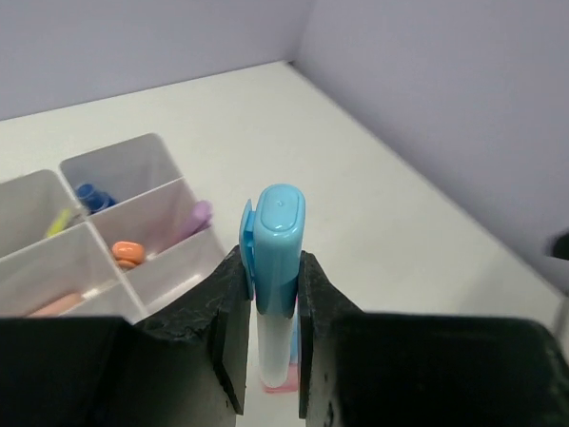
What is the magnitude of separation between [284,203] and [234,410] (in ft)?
0.21

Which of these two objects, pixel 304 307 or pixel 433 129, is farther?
pixel 433 129

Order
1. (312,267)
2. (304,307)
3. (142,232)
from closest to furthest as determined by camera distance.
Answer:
1. (304,307)
2. (312,267)
3. (142,232)

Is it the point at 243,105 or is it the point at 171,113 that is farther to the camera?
the point at 243,105

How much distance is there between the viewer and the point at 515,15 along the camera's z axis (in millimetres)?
535

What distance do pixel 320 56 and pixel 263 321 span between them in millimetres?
752

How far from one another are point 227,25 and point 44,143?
34.3 cm

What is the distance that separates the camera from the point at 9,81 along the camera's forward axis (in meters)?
0.45

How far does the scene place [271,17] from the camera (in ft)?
2.25

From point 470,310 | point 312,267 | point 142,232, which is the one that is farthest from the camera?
point 470,310

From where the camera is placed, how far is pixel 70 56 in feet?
1.57

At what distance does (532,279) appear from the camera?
0.61 metres

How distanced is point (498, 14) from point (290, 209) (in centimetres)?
61.5

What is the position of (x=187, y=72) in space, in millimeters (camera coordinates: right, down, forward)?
(-165, -240, 641)

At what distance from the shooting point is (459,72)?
0.62m

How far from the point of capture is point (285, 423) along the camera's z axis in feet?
1.16

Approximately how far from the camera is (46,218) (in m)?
0.31

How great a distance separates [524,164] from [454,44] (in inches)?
9.05

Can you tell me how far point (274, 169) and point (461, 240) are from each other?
1.091ft

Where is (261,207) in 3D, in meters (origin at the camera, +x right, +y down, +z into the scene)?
(-0.007, -0.002, 0.112)

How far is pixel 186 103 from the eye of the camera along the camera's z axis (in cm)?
61.6

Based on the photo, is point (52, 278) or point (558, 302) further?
point (558, 302)

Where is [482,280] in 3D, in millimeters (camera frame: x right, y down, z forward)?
(307, 103, 568)
